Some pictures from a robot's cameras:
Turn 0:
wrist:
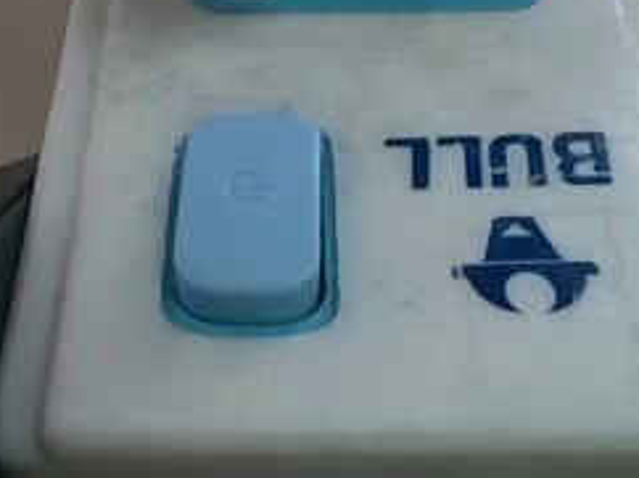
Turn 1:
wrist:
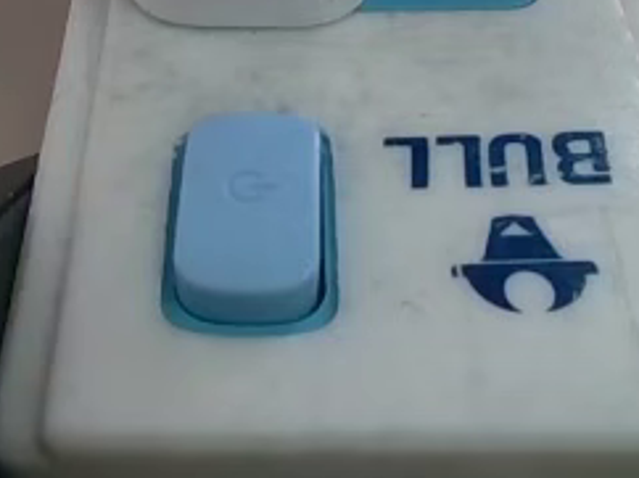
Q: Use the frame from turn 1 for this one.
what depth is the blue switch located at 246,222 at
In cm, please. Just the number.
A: 8.1
